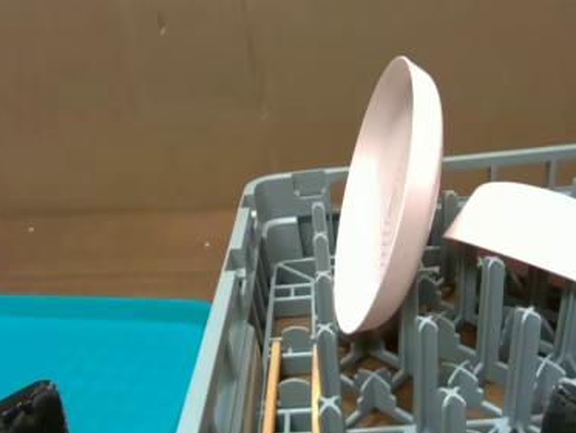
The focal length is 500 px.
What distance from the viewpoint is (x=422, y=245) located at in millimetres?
260

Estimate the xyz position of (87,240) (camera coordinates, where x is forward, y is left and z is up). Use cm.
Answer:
(62.4, 24.7, -3.0)

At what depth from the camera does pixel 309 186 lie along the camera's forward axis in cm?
45.2

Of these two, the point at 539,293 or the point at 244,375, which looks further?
the point at 539,293

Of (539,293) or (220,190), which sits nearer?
(539,293)

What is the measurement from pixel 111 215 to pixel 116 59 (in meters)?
0.208

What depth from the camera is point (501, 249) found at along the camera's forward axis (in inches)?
11.62

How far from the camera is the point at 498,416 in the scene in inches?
11.44

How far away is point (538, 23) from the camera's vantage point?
1.678 ft

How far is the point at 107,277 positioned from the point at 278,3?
0.344 meters

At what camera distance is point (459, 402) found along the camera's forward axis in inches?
8.12

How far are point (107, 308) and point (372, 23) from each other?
393 millimetres

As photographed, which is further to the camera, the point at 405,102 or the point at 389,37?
the point at 389,37

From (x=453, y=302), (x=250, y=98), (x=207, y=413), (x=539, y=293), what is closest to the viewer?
(x=207, y=413)

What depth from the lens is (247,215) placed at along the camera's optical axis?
0.386m

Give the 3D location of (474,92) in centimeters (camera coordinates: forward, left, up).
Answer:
(55.0, -20.7, 13.7)

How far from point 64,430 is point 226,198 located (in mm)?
564

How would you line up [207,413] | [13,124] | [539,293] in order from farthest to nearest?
[13,124]
[539,293]
[207,413]

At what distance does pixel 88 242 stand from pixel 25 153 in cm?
16.6

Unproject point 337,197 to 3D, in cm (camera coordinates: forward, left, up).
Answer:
(46.0, -4.6, 1.8)

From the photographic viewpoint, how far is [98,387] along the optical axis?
37.5 centimetres

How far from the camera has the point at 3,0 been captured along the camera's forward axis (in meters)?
0.591

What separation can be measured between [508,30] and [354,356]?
1.259 ft
